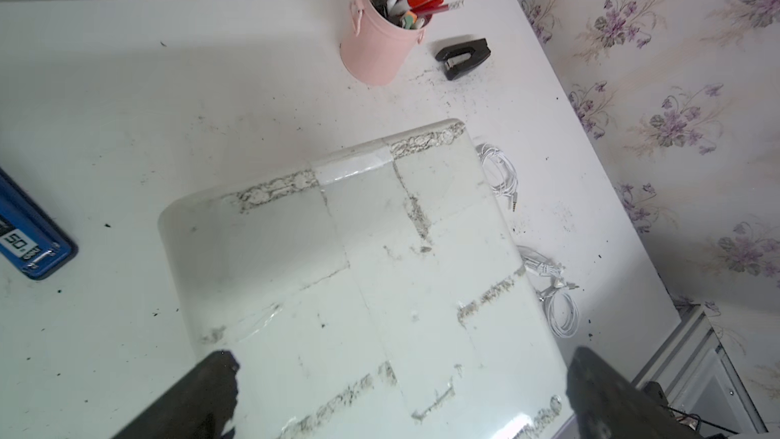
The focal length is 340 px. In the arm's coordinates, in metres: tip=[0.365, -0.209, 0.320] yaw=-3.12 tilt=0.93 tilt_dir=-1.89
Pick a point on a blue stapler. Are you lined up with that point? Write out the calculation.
Blue stapler: at (7, 231)
Going straight down, the gripper lands at: (331, 347)
Gap right in the image ≈ -0.217 m
Gap up in the image ≈ 0.072 m
Image right, in the arm's axes = (cos(yaw), sin(yaw)) = (cos(-3.12), sin(-3.12)) = (-1.000, -0.022)
Image up, in the arm's axes = (-sin(yaw), cos(yaw)) = (0.022, -1.000)
Move = gap right × image right + gap up × image up = -0.217 × (-1.000, -0.022) + 0.072 × (0.022, -1.000) = (0.219, -0.067) m
Goal = tip + move = (0.365, -0.209) + (0.219, -0.067) = (0.584, -0.276) m
Distance to move = √(0.219² + (-0.067)²) = 0.229 m
Lined up (within 0.02 m)? 0.229 ≥ 0.02, so no
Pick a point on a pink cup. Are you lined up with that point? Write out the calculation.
Pink cup: at (375, 45)
Going straight down, the gripper lands at: (331, 347)
Gap right in the image ≈ 0.069 m
Gap up in the image ≈ 0.315 m
Image right, in the arm's axes = (cos(yaw), sin(yaw)) = (cos(-3.12), sin(-3.12)) = (-1.000, -0.022)
Image up, in the arm's axes = (-sin(yaw), cos(yaw)) = (0.022, -1.000)
Move = gap right × image right + gap up × image up = 0.069 × (-1.000, -0.022) + 0.315 × (0.022, -1.000) = (-0.062, -0.317) m
Goal = tip + move = (0.365, -0.209) + (-0.062, -0.317) = (0.303, -0.526) m
Distance to move = √((-0.062)² + (-0.317)²) = 0.323 m
Lined up (within 0.02 m)? 0.323 ≥ 0.02, so no
